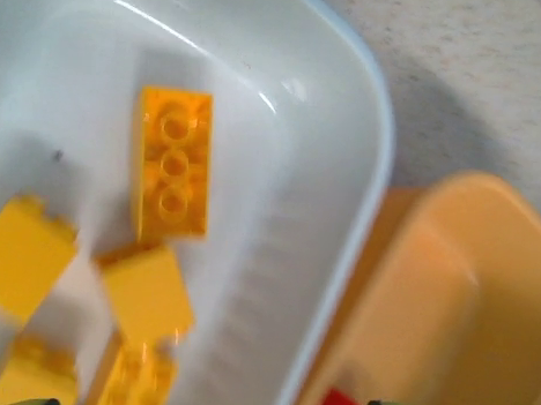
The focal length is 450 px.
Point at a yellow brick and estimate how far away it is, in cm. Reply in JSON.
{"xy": [141, 276], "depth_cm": 18.7}
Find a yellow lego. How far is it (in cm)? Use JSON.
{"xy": [26, 248], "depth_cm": 16.7}
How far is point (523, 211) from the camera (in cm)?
23.9
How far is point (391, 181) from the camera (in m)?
0.27
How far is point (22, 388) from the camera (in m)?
0.17
